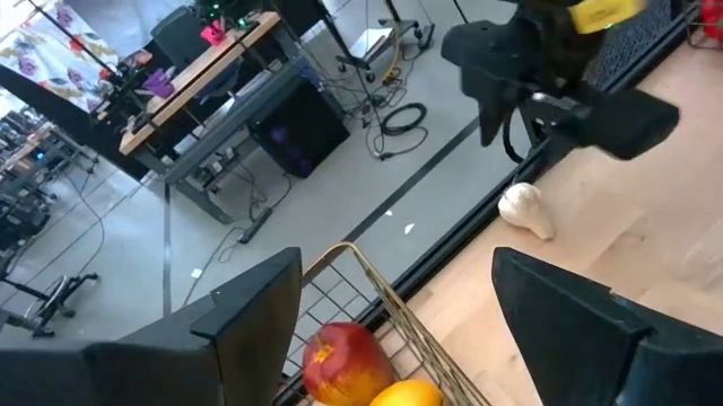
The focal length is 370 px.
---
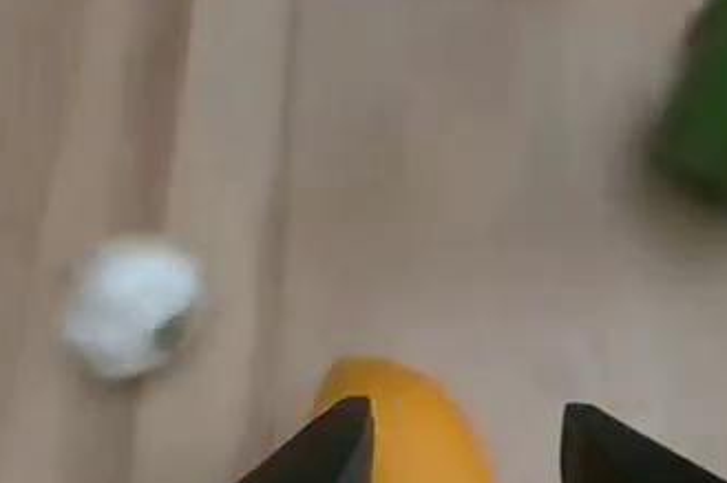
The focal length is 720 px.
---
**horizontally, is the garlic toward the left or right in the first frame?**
Right.

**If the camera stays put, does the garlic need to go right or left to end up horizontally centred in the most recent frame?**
Right.

